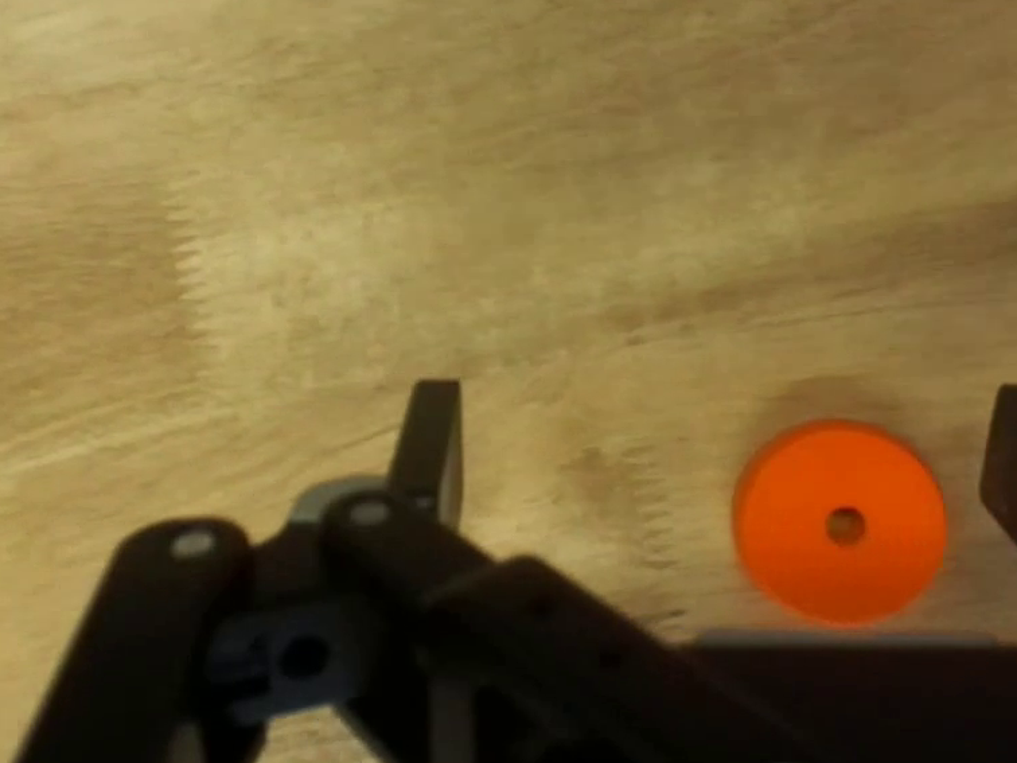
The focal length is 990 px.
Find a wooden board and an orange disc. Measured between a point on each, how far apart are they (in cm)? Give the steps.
Wooden board: at (716, 128), depth: about 18.6 cm
Orange disc: at (836, 509), depth: about 17.8 cm
Difference in the image plane: about 7.3 cm
Depth difference = 18.6 - 17.8 = 0.8 cm
Straight-line distance = sqrt(difference in the image plane^2 + depth difference^2) = sqrt(7.3^2 + 0.8^2) = 7.3 cm
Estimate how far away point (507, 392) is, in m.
0.193
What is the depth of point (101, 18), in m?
0.198
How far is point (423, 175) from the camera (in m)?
0.192
